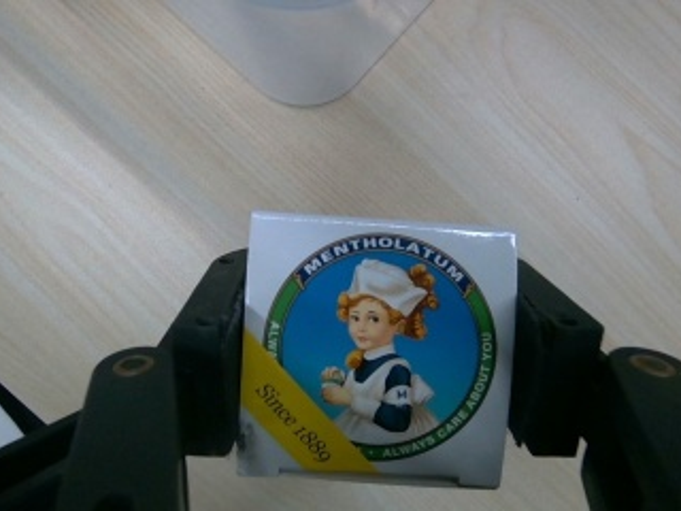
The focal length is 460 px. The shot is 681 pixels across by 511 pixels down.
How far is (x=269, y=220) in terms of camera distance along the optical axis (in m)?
0.083

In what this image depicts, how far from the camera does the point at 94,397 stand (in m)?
0.059

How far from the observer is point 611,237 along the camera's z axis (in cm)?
20.3

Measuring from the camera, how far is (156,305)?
0.629 feet

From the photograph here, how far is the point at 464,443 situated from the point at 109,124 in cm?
18.3

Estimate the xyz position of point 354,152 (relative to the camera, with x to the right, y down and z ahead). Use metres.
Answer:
(0.006, -0.043, 0.195)

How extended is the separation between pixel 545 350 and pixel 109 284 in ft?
0.571

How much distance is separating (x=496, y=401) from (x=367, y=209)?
0.124 meters

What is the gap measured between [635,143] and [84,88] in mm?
236

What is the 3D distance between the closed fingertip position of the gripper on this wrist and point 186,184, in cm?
11.1

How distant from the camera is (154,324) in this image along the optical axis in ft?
0.629

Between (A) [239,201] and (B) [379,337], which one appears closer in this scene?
(B) [379,337]

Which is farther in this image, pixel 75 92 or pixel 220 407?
pixel 75 92

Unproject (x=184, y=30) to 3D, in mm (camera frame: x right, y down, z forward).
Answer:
(-66, -94, 191)

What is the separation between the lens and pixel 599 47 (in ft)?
0.660

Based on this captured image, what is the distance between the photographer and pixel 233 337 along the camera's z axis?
76 millimetres

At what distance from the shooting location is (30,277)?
18.8cm

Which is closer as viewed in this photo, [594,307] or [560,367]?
[560,367]

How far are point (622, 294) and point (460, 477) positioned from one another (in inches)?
6.30

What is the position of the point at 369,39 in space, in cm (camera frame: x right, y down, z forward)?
(1.2, -9.1, 19.5)

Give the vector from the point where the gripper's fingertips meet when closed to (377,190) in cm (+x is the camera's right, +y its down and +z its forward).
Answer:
(1.1, -3.4, 8.4)

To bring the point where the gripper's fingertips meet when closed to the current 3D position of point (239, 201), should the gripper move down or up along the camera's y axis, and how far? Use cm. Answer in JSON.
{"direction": "up", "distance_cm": 2.9}

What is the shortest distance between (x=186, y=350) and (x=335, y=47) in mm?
162

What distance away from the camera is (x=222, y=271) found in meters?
0.092

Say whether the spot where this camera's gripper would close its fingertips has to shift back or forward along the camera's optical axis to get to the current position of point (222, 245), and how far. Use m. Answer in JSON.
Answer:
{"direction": "forward", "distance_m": 0.080}
